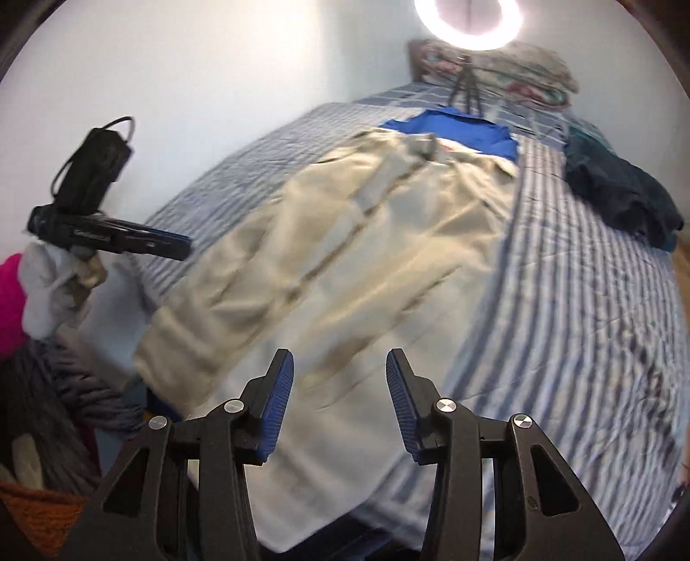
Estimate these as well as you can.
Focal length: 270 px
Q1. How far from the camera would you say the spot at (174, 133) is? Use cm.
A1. That's 39.1 centimetres.

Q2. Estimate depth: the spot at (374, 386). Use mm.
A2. 174 millimetres.

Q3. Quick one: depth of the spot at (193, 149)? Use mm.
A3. 447 millimetres, roughly.

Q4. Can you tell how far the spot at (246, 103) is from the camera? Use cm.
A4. It's roughly 49.4 centimetres from the lens.

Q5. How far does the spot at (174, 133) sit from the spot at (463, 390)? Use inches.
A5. Around 24.2 inches.

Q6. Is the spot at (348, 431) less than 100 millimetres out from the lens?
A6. No.

